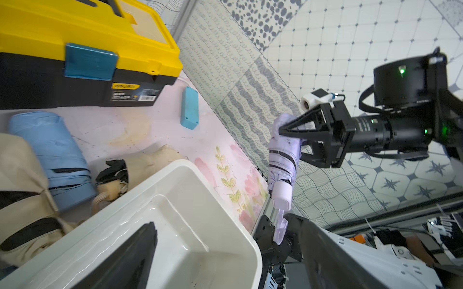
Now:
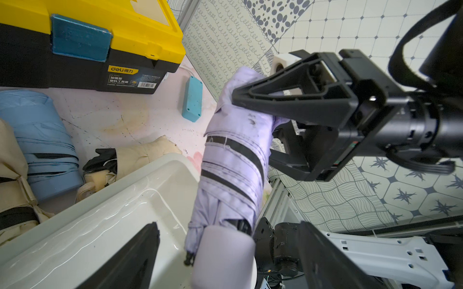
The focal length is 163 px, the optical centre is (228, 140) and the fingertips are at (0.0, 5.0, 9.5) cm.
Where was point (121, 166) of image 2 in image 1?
[131, 175]
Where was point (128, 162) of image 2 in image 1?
[137, 171]
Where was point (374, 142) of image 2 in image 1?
[354, 145]
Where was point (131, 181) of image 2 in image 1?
[143, 188]
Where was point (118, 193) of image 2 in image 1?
[132, 200]
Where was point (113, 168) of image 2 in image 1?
[124, 177]
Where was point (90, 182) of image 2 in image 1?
[104, 192]
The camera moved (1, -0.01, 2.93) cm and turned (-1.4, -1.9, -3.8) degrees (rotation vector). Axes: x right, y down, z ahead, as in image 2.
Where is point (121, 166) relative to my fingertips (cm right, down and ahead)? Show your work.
In image 1: (131, 175)
Lens distortion: small
Corrected for the turn = (131, 175) rotated by (1.4, 1.9, 3.8) degrees = (137, 164)
Disparity in x = 137 - 121 = 16 px
Pixels from centre = 137 - 228 = -91 px
Depth = (focal length × move right - pixels from centre × move ahead) / disparity = (163 × 1 - (-91) × 2.93) / 16 = (163 - (-266.63)) / 16 = 429.63 / 16 = 26.9 cm
Right of the camera ≈ -17.7 cm
Down from the camera ≈ 4.0 cm
Offset = (right, down, depth) - fingertips = (-17.7, 4.0, 26.9) - (0.0, 5.0, 9.5) = (-17.7, -1.0, 17.4) cm
Between the fingers? no
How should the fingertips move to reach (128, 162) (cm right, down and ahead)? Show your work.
In image 1: (137, 171)
Lens distortion: small
Corrected for the turn = (137, 171) rotated by (1.4, 1.9, 3.8) degrees = (143, 161)
Disparity in x = 143 - 128 = 15 px
Pixels from centre = 143 - 228 = -85 px
Depth = (focal length × move right - pixels from centre × move ahead) / disparity = (163 × 1 - (-85) × 2.93) / 15 = (163 - (-249.05)) / 15 = 412.05 / 15 = 27.5 cm
Right of the camera ≈ -16.9 cm
Down from the camera ≈ 3.5 cm
Offset = (right, down, depth) - fingertips = (-16.9, 3.5, 27.5) - (0.0, 5.0, 9.5) = (-16.9, -1.5, 18.0) cm
Between the fingers? no
